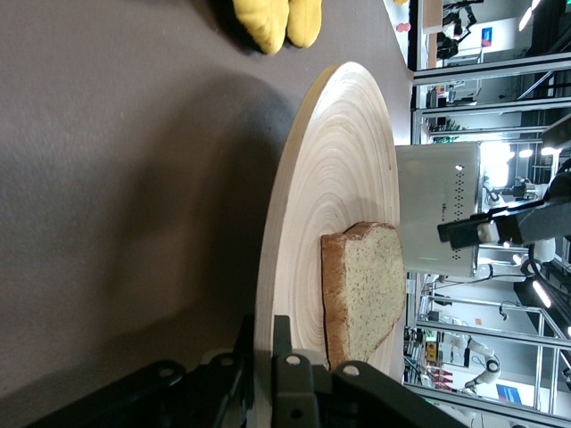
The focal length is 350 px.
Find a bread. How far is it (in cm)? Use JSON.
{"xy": [363, 278], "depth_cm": 27.1}
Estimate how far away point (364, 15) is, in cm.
52.3
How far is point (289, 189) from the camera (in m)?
0.145
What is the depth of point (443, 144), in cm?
62.8
